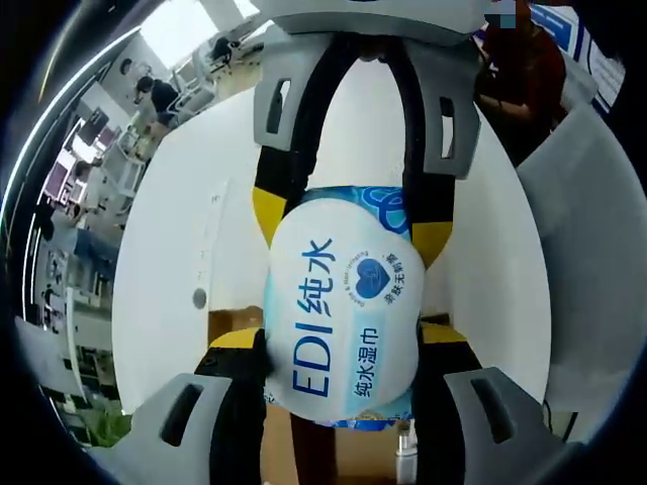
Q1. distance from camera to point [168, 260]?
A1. Around 15.5 in

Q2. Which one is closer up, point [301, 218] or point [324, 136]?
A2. Point [301, 218]

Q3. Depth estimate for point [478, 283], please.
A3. Around 9.3 in

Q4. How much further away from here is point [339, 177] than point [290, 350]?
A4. Around 10.3 in

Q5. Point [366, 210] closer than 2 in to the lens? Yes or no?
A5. No

